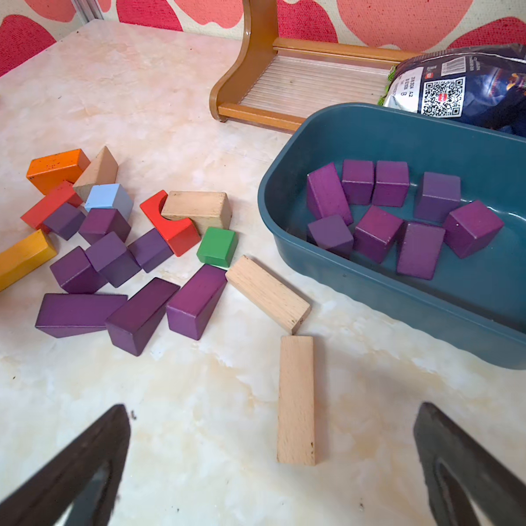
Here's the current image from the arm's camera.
Starting at the green block near (218, 243) in the picture, which horizontal direction leads away from the yellow bar near (19, 260), left or right? Format: JSON
=> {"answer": "right"}
If a card slides sideways across the lens and the green block near (218, 243) is still visible after the yellow bar near (19, 260) is hidden, which side did the card come from, left or right? Format: JSON
=> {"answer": "left"}
